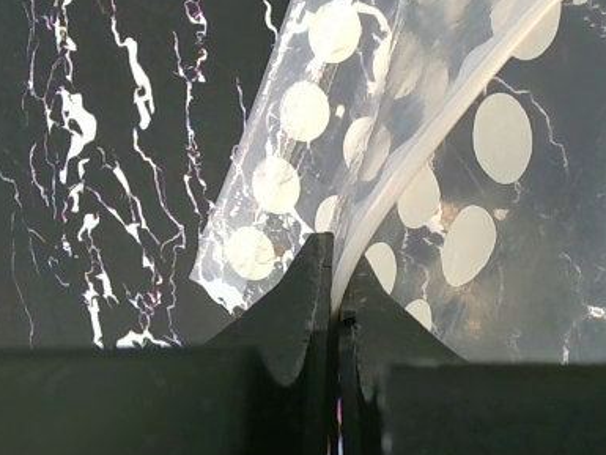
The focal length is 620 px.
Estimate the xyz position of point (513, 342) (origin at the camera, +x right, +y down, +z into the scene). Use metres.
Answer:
(0.096, 0.052, 0.276)

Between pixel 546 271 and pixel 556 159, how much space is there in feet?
0.161

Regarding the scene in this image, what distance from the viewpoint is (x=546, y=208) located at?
0.259 meters

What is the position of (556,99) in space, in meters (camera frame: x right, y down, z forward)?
(0.107, -0.054, 0.249)

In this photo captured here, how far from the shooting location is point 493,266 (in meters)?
0.273

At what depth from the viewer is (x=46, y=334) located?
0.419 metres

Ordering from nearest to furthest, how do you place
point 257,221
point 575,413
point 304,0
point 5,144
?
point 575,413
point 304,0
point 257,221
point 5,144

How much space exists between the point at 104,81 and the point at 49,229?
0.105 meters

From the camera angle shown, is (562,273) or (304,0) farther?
(304,0)

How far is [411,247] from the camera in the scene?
11.37 inches

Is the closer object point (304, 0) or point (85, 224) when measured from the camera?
point (304, 0)

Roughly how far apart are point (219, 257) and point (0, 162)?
7.05 inches

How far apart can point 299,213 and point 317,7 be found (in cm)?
10.3

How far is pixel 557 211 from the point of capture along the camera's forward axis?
25.7 centimetres

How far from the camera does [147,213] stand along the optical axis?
363 millimetres

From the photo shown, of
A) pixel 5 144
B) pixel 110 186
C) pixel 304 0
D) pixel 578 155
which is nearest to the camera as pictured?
pixel 578 155

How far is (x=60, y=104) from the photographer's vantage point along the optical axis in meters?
0.382

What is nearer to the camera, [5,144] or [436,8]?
[436,8]

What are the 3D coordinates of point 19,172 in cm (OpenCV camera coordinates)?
(-18.3, -3.7, 40.8)

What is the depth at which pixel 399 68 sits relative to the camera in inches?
10.77

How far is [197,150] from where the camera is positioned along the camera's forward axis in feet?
1.114

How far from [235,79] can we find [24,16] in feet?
0.532

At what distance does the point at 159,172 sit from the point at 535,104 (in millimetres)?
208
